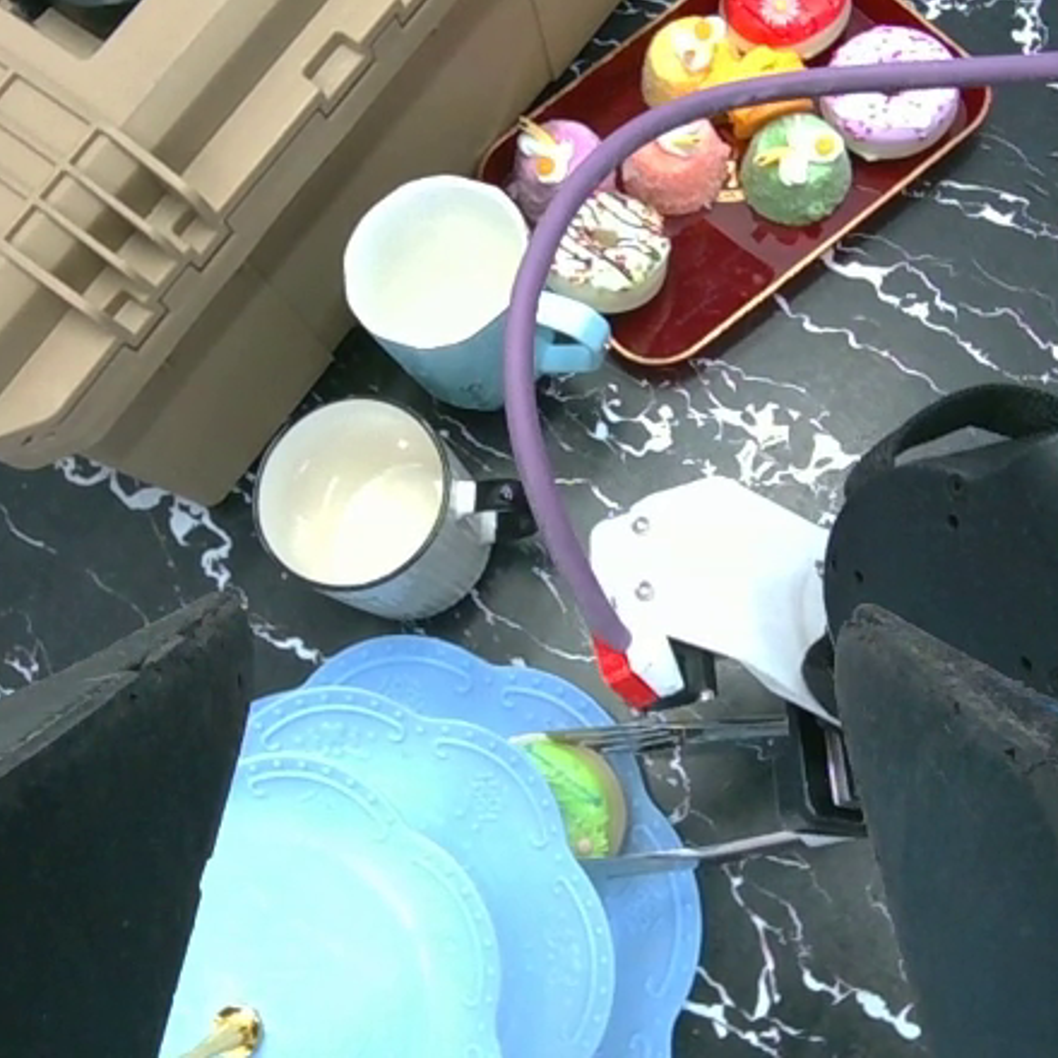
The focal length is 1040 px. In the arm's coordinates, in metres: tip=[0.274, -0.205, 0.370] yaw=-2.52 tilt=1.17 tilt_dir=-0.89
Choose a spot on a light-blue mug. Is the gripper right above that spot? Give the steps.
Light-blue mug: at (436, 246)
Going straight down, the gripper lands at: (661, 746)
Error right in the image ≈ -0.087 m
Error up in the image ≈ 0.207 m
Image right, in the arm's axes = (cos(yaw), sin(yaw)) = (cos(-2.52), sin(-2.52)) = (-0.813, -0.582)
Image up, in the arm's axes = (-sin(yaw), cos(yaw)) = (0.582, -0.813)
Move = error right × image right + error up × image up = -0.087 × (-0.813, -0.582) + 0.207 × (0.582, -0.813) = (0.191, -0.118) m
Goal = tip + move = (0.274, -0.205) + (0.191, -0.118) = (0.465, -0.323) m
Length of the move = √(0.191² + (-0.118)²) = 0.225 m
Lined up (within 0.02 m)? 0.225 ≥ 0.02, so no
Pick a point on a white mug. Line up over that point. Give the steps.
White mug: at (381, 522)
Going straight down, the gripper lands at: (661, 746)
Error right in the image ≈ -0.111 m
Error up in the image ≈ 0.088 m
Image right, in the arm's axes = (cos(yaw), sin(yaw)) = (cos(-2.52), sin(-2.52)) = (-0.813, -0.582)
Image up, in the arm's axes = (-sin(yaw), cos(yaw)) = (0.582, -0.813)
Move = error right × image right + error up × image up = -0.111 × (-0.813, -0.582) + 0.088 × (0.582, -0.813) = (0.141, -0.007) m
Goal = tip + move = (0.274, -0.205) + (0.141, -0.007) = (0.415, -0.212) m
Length of the move = √(0.141² + (-0.007)²) = 0.141 m
Lined up before moving (within 0.02 m)? 0.141 ≥ 0.02, so no
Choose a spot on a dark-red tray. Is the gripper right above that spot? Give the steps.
Dark-red tray: at (741, 253)
Going straight down, the gripper lands at: (661, 746)
Error right in the image ≈ 0.049 m
Error up in the image ≈ 0.248 m
Image right, in the arm's axes = (cos(yaw), sin(yaw)) = (cos(-2.52), sin(-2.52)) = (-0.813, -0.582)
Image up, in the arm's axes = (-sin(yaw), cos(yaw)) = (0.582, -0.813)
Move = error right × image right + error up × image up = 0.049 × (-0.813, -0.582) + 0.248 × (0.582, -0.813) = (0.104, -0.230) m
Goal = tip + move = (0.274, -0.205) + (0.104, -0.230) = (0.378, -0.435) m
Length of the move = √(0.104² + (-0.230)²) = 0.252 m
Lined up (within 0.02 m)? 0.252 ≥ 0.02, so no
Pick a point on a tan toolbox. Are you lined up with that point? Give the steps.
Tan toolbox: at (54, 198)
Going straight down, the gripper lands at: (661, 746)
Error right in the image ≈ -0.196 m
Error up in the image ≈ 0.176 m
Image right, in the arm's axes = (cos(yaw), sin(yaw)) = (cos(-2.52), sin(-2.52)) = (-0.813, -0.582)
Image up, in the arm's axes = (-sin(yaw), cos(yaw)) = (0.582, -0.813)
Move = error right × image right + error up × image up = -0.196 × (-0.813, -0.582) + 0.176 × (0.582, -0.813) = (0.262, -0.029) m
Goal = tip + move = (0.274, -0.205) + (0.262, -0.029) = (0.536, -0.234) m
Length of the move = √(0.262² + (-0.029)²) = 0.264 m
Lined up (within 0.02 m)? 0.264 ≥ 0.02, so no
